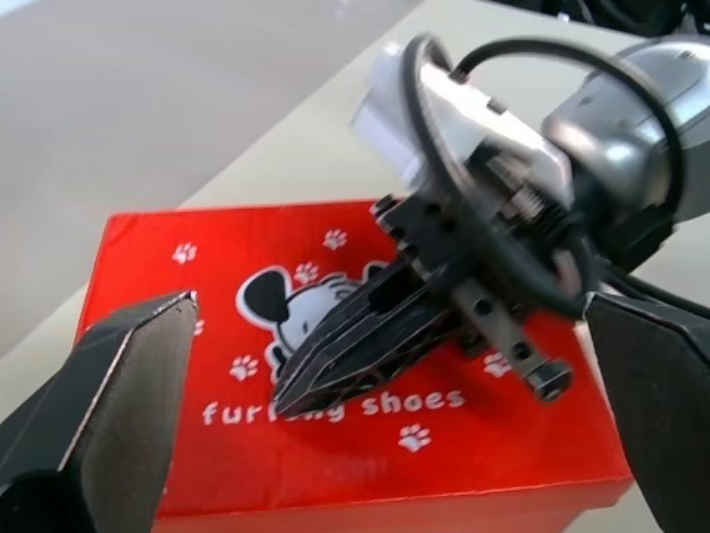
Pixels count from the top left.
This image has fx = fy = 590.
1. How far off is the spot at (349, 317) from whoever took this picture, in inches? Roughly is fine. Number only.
8
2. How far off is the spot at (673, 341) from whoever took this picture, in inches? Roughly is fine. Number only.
3
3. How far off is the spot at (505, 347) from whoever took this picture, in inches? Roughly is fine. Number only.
7
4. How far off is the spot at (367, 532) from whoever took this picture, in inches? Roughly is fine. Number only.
9
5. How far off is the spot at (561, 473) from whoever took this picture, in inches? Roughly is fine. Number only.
8
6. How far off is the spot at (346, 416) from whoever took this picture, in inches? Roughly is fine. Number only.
9
